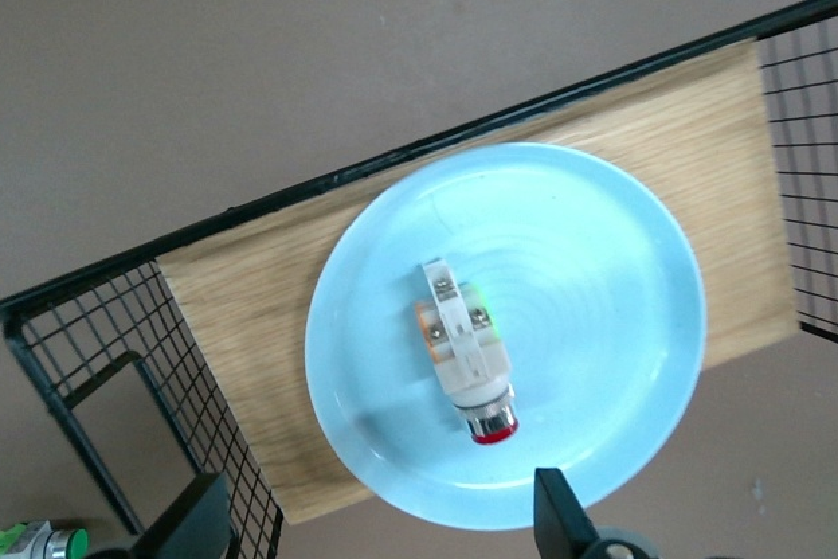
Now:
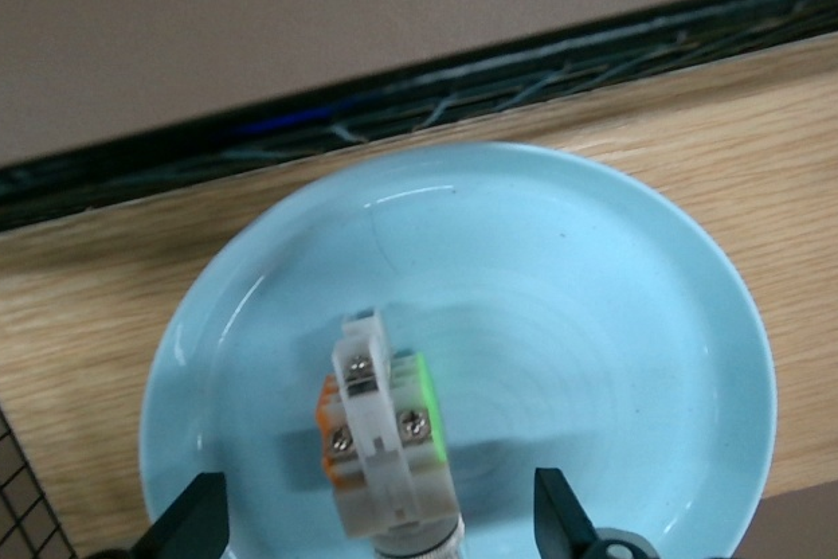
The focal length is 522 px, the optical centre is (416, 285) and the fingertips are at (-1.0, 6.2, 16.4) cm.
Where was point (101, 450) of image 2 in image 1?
[265, 375]
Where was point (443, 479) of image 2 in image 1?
[500, 349]
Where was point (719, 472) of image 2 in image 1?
[675, 346]
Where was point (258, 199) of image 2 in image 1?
[358, 196]
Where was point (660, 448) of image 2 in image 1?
[634, 334]
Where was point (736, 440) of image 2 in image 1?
[683, 321]
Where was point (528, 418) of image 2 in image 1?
[545, 321]
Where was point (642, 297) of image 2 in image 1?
[610, 233]
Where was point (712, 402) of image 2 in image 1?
[665, 299]
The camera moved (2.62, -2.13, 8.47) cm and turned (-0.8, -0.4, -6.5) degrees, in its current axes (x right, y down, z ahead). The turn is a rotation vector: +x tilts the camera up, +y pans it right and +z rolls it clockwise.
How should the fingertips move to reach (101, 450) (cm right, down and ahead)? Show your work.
In image 1: (265, 375)
Lens distortion: small
With the camera's turn undone = (265, 375) rotated by (0.8, 0.4, 6.5) degrees = (260, 350)
Shift in x = 260 - 101 = 159 px
Pixels from centre = 260 - 416 = -156 px
Depth = (focal length * move right - pixels from centre * move ahead) / shift = (522 * 2.62 - (-156) * 8.47) / 159 = (1367.64 - (-1321.32)) / 159 = 2688.96 / 159 = 16.9 cm
Right of the camera = (x - centre x) * depth / focal length = (101 - 416) * 16.9 / 522 = -10.2 cm
Down from the camera = (y - centre y) * depth / focal length = (450 - 285) * 16.9 / 522 = 5.3 cm
From the fingertips = (right, down, depth) - fingertips = (-10.2, 5.3, 16.9) - (-1.0, 6.2, 16.4) = (-9.2, -0.9, 0.5) cm
If I closed now, would that point be between the fingertips? no
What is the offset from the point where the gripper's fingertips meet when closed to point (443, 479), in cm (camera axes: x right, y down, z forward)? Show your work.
In image 1: (500, 349)
Lens distortion: small
With the camera's turn undone = (500, 349) rotated by (0.8, 0.4, 6.5) degrees = (496, 351)
Shift in y = 351 - 479 = -128 px
Pixels from centre = 351 - 285 = 66 px
Depth = (focal length * move down - pixels from centre * move ahead) / shift = (522 * (-2.13) - 66 * 8.47) / (-128) = (-1111.86 - 559.02) / (-128) = -1670.88 / (-128) = 13.1 cm
Right of the camera = (x - centre x) * depth / focal length = (443 - 416) * 13.1 / 522 = 0.7 cm
Down from the camera = (y - centre y) * depth / focal length = (479 - 285) * 13.1 / 522 = 4.9 cm
From the fingertips = (right, down, depth) - fingertips = (0.7, 4.9, 13.1) - (-1.0, 6.2, 16.4) = (1.7, -1.3, -3.3) cm
If I closed now, would that point be between the fingertips? maybe
